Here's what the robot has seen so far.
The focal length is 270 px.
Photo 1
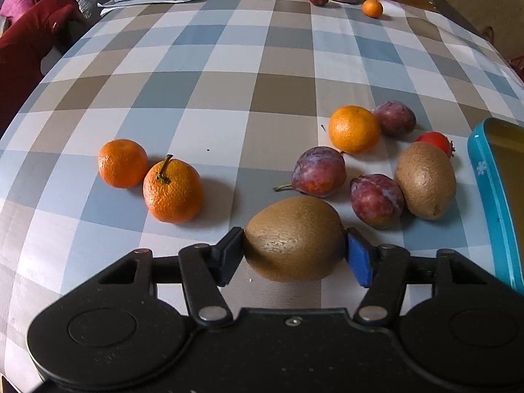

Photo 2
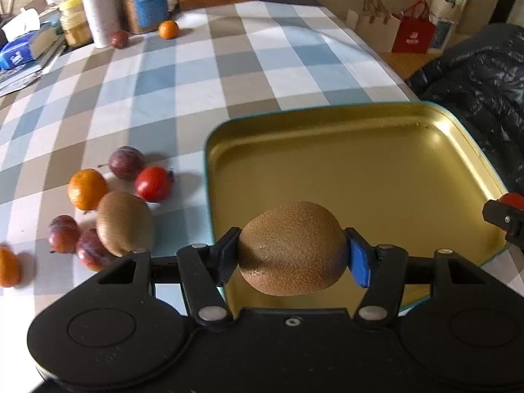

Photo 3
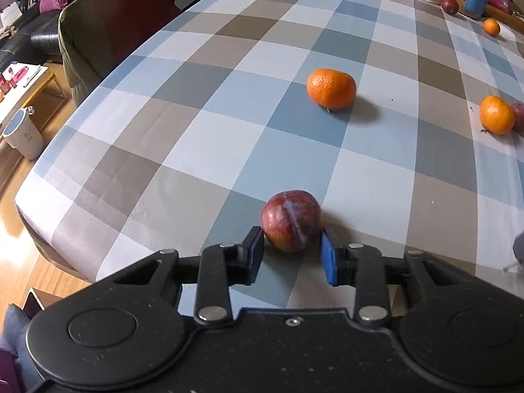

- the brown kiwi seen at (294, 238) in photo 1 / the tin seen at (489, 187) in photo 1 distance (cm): 18.9
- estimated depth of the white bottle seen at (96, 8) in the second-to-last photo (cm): 34.4
